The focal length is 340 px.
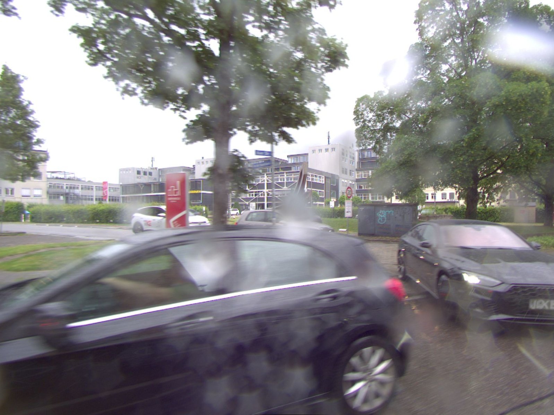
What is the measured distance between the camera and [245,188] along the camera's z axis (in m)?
7.49

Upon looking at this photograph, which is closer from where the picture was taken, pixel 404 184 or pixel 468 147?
pixel 468 147

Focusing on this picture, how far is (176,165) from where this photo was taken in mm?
11854

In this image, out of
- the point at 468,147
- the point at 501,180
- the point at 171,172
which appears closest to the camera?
the point at 171,172

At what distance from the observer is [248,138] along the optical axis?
28.2ft

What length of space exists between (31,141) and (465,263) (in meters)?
21.5

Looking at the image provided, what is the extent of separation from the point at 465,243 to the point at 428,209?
2784 cm

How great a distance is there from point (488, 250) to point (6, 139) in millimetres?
20656

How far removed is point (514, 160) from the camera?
14.4 meters

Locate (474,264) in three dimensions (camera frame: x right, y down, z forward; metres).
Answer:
(2.68, 0.75, 4.52)

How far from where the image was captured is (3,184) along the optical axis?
79.3 meters

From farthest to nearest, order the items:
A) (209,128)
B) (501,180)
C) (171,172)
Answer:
(501,180), (171,172), (209,128)

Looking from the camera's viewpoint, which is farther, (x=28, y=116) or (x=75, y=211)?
(x=75, y=211)

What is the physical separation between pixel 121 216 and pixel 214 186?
33.2 meters

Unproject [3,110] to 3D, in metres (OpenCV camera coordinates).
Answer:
(-14.18, -4.88, 18.37)

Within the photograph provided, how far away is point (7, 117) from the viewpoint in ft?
58.8

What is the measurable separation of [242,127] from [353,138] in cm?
1777

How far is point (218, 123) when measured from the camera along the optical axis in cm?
668

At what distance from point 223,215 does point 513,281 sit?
15.7 feet

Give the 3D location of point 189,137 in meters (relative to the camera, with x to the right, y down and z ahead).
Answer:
(-2.01, -1.55, 7.99)

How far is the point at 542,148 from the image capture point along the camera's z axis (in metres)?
14.8

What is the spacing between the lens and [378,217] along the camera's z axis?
59.3 ft

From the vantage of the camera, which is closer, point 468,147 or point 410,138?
point 468,147
